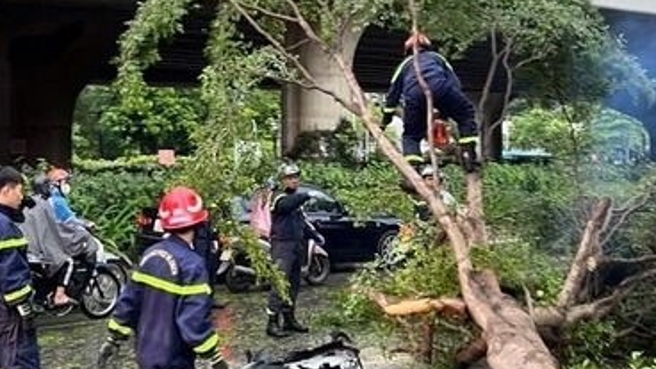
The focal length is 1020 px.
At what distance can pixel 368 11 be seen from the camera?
739 centimetres

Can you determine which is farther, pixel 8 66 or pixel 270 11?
pixel 8 66

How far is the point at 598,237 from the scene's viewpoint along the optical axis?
271 inches

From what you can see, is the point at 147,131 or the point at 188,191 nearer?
the point at 188,191

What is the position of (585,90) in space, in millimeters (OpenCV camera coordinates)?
(2170, -797, 8446)

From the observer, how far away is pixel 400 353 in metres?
7.65

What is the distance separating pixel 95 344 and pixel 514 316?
4.25 m

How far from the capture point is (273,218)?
9.13 meters

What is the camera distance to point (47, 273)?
32.2 feet

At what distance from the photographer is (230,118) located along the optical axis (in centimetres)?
679

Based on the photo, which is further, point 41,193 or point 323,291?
point 323,291

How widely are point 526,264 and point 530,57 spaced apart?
1.94m

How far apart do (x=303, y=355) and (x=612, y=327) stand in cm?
225

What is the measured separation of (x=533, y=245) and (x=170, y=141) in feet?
128

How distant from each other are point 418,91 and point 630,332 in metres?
2.30

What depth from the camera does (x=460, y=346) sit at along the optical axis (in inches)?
270

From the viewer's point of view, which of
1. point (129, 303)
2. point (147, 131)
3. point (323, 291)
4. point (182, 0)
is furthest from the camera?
point (147, 131)

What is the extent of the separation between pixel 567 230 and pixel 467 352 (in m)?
1.65

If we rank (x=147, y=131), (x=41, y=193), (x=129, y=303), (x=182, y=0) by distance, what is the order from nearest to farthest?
1. (x=129, y=303)
2. (x=182, y=0)
3. (x=41, y=193)
4. (x=147, y=131)

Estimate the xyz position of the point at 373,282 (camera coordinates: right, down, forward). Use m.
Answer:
(0.32, 0.70, 7.24)

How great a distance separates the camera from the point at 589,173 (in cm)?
821

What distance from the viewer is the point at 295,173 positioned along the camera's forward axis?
9.13 meters

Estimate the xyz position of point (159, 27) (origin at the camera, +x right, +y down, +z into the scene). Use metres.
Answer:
(-1.20, -1.12, 7.39)
